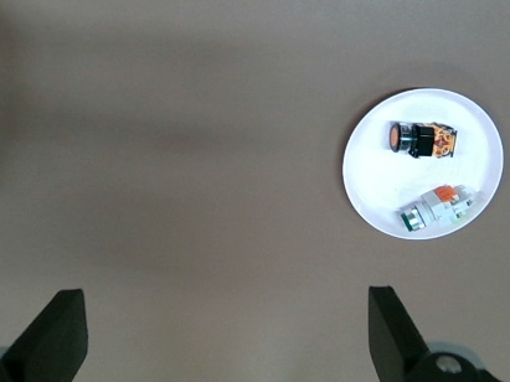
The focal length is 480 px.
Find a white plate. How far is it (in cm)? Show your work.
Pixel: (384, 181)
Edges: (344, 163), (501, 163)
Size in the image = 501 − 344 = 157 px
Real size ≈ 18.2 cm
Distance from the camera = focal length × real size / size in the image = 480 × 18.2 / 157 = 55.6 cm
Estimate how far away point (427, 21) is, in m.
0.534
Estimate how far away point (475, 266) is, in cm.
60.0
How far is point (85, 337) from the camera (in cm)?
15.2
